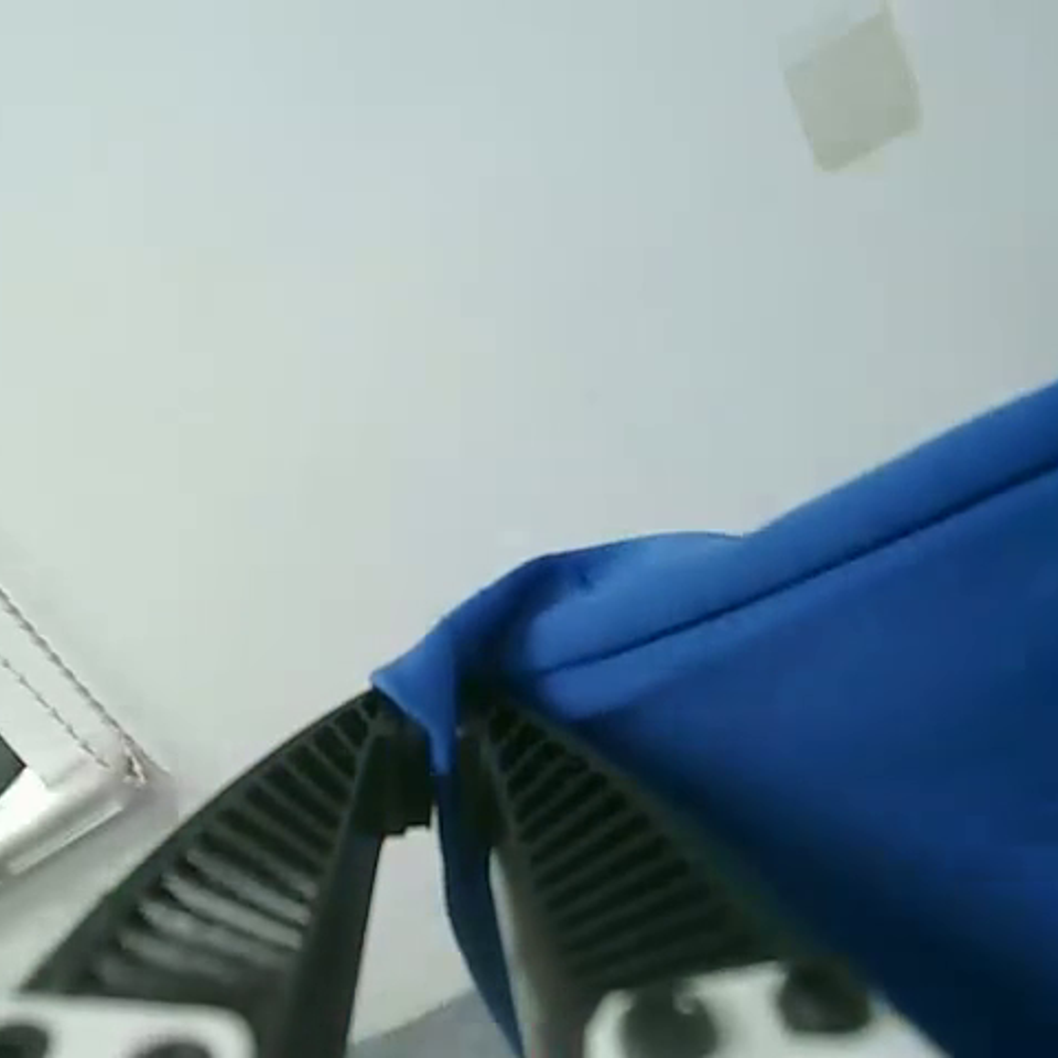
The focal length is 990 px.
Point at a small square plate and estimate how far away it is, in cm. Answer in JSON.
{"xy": [851, 84], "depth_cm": 54.6}
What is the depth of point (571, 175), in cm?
56.4
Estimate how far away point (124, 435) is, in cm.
60.8
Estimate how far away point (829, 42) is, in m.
0.539
